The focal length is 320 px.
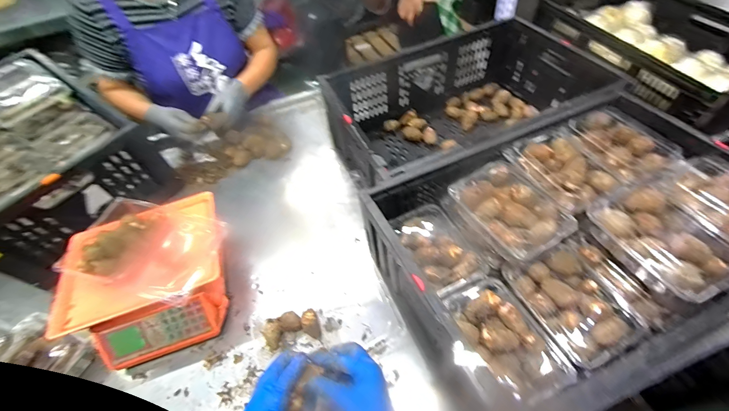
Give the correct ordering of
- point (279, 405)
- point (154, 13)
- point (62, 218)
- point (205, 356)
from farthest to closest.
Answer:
point (154, 13) → point (62, 218) → point (205, 356) → point (279, 405)

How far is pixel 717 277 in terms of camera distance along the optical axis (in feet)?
1.454

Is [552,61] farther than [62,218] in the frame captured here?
Yes

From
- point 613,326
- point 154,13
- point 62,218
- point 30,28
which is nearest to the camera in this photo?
point 613,326

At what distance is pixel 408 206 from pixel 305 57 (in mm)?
2278

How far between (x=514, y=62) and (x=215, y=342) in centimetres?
101.2

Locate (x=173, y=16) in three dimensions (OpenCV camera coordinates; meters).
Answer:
(-0.475, -0.469, 0.808)

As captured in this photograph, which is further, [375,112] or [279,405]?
[375,112]

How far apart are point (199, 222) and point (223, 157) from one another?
317 millimetres

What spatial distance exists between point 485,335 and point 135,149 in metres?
0.837

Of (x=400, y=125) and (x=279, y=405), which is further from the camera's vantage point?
(x=400, y=125)

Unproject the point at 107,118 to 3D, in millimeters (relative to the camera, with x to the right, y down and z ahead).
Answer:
(-725, -244, 915)

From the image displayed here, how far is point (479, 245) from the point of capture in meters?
0.576

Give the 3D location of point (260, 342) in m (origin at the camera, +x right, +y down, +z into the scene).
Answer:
(-0.202, 0.265, 0.628)

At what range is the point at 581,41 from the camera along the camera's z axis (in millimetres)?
896

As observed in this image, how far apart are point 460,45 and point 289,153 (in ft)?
1.816

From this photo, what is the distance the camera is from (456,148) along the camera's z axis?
61.1 centimetres

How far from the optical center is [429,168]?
0.586 meters

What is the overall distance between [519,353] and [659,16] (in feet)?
3.723

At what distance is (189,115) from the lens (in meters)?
0.853

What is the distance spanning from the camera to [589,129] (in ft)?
1.999

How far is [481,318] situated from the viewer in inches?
19.70

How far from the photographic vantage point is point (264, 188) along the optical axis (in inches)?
34.70
